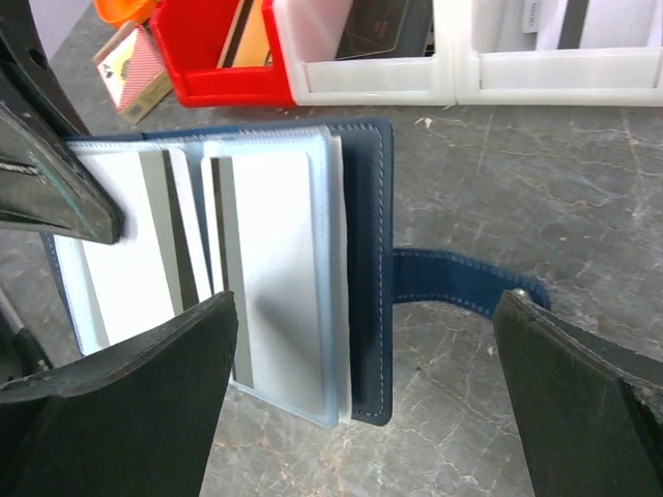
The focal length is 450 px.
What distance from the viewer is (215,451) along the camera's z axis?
0.303m

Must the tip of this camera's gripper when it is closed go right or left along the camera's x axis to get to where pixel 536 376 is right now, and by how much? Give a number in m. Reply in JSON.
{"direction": "right", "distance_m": 0.040}

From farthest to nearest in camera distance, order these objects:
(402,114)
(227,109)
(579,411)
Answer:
(227,109) > (402,114) > (579,411)

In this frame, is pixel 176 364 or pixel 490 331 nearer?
pixel 176 364

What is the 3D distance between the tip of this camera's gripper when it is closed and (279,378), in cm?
4.1

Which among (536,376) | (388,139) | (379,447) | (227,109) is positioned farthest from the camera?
(227,109)

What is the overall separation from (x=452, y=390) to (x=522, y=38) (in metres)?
0.227

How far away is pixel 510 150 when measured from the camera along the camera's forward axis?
10.73 inches

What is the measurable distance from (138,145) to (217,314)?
3.05 inches

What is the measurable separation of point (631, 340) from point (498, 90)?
0.503ft

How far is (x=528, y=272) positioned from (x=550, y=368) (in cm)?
15.9

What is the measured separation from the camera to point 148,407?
92 millimetres

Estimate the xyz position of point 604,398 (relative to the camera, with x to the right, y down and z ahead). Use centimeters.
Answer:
(4.9, 2.7, 7.5)

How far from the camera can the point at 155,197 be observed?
17.0 centimetres

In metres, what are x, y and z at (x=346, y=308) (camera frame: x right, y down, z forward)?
(0.005, 0.019, 0.142)

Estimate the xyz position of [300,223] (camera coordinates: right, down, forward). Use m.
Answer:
(-0.009, -0.008, 0.138)

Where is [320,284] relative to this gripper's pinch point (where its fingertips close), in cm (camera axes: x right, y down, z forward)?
(-1.4, -0.6, -1.1)

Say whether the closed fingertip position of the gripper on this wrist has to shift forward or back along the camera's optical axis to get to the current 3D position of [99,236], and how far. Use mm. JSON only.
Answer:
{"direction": "forward", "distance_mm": 29}

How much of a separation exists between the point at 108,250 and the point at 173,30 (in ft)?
0.825

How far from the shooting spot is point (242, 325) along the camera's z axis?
16.3 cm

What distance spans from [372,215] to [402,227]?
0.522 feet

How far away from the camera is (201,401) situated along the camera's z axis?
11.9cm

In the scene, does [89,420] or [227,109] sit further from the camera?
[227,109]

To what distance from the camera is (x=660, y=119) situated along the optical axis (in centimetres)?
23.7

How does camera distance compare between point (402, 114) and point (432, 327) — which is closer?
point (432, 327)

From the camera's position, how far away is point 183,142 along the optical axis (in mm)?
160

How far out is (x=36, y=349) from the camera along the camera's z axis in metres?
0.419
